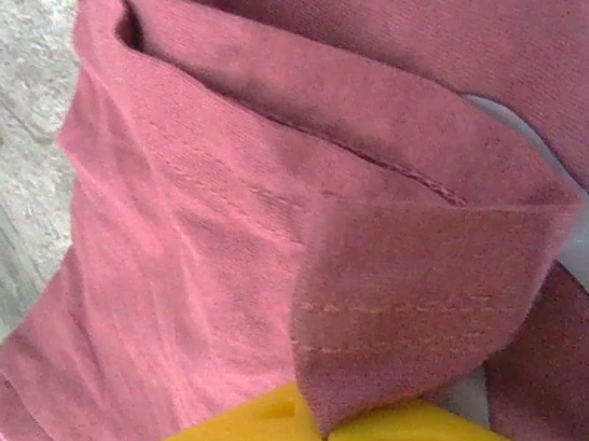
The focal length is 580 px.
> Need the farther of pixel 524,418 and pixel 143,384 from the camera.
pixel 143,384
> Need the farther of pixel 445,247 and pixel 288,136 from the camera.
pixel 288,136
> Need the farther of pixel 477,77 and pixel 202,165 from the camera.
pixel 202,165
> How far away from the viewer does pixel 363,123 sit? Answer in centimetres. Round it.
9 cm
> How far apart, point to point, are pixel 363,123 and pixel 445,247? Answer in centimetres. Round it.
3 cm
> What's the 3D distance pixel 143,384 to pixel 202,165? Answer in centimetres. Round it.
8 cm
